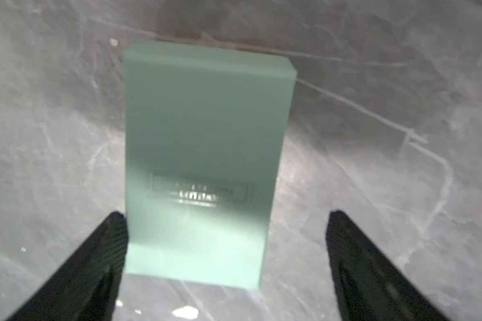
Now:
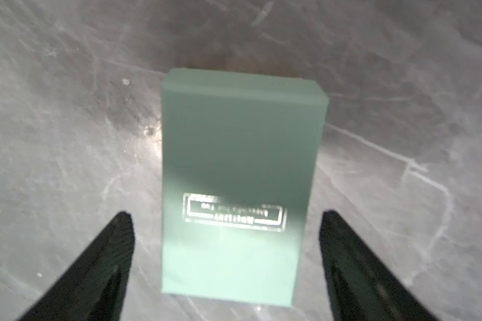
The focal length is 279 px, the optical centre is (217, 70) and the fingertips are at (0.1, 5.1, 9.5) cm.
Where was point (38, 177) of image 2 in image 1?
[21, 145]
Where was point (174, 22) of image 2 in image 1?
out of view
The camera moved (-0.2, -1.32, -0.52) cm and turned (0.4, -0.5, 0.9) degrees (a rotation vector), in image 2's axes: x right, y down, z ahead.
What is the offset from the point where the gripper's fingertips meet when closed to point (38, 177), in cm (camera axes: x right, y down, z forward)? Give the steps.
Same point in image 1: (21, 145)
Lens distortion: small
Corrected for the turn = (21, 145) rotated by (-0.4, 0.5, -0.9) degrees = (25, 150)
Shift in y = 150 − 177 = -27 px
Pixels from centre = 150 − 70 = 80 px
Depth = (focal length × move down − pixels from centre × move ahead) ÷ shift = (279 × (-1.32) − 80 × (-0.52)) ÷ (-27) = (-368.28 − (-41.6)) ÷ (-27) = -326.68 ÷ (-27) = 12.1 cm
Right of the camera ≈ -7.8 cm
Down from the camera ≈ 4.4 cm
Offset = (right, down, depth) − fingertips = (-7.8, 4.4, 12.1) − (0.1, 5.1, 9.5) = (-7.9, -0.7, 2.6) cm
Would the fingertips close on that exact spot? no
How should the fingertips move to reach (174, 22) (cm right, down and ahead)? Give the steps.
Same point in image 1: out of view, so can't triangulate
Depth by eye ≈ 10.7 cm
Right of the camera = (x − centre x) × depth ÷ focal length = (174 − 217) × 10.7 ÷ 279 = -1.6 cm
Down from the camera = (y − centre y) × depth ÷ focal length = (22 − 70) × 10.7 ÷ 279 = -1.8 cm
Offset = (right, down, depth) − fingertips = (-1.6, -1.8, 10.7) − (0.1, 5.1, 9.5) = (-1.7, -6.9, 1.2) cm
Would the fingertips close on that exact spot? no
